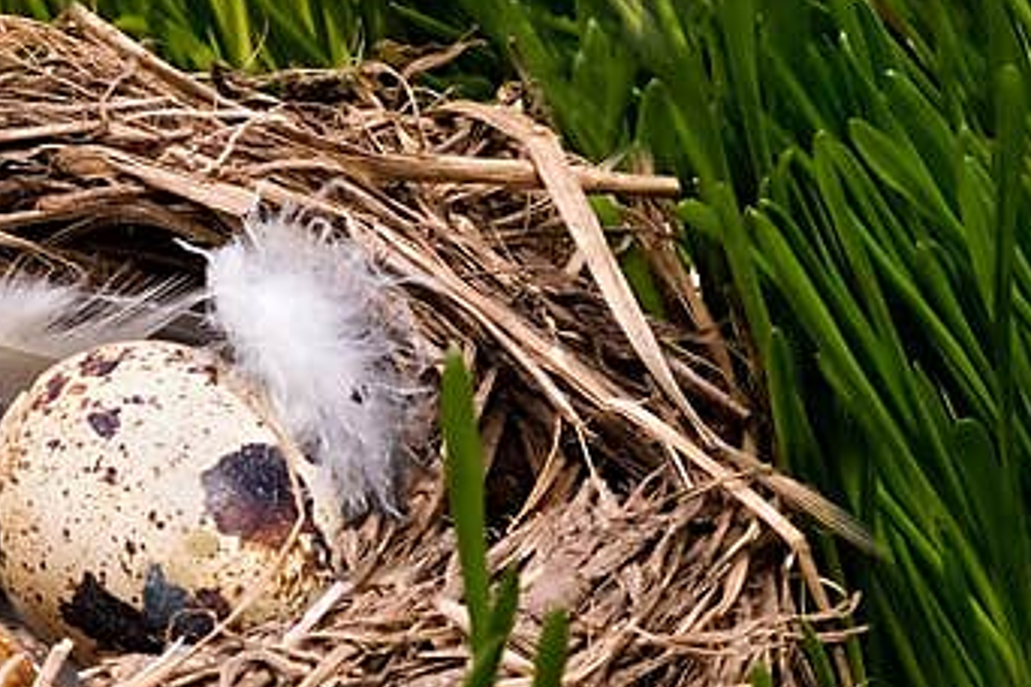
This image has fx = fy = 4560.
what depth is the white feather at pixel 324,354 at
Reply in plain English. About 0.330 m.
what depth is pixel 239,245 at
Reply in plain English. Looks like 0.335 m.
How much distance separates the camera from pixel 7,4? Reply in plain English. I'd estimate 0.369 m.
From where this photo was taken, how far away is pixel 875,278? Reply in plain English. Its depth is about 0.302 m.
